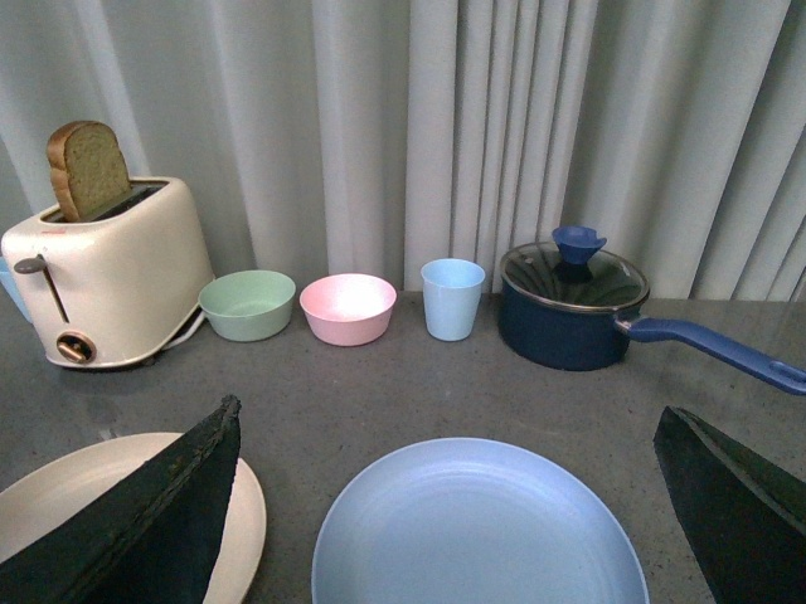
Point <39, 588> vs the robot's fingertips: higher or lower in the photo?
lower

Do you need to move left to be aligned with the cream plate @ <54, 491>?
yes

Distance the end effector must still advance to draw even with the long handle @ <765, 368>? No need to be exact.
26cm

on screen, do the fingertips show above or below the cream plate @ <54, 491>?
above

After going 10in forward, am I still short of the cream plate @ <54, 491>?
no

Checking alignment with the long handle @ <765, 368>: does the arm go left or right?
right

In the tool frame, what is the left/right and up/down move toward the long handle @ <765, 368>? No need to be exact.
30cm to the right and 18cm down

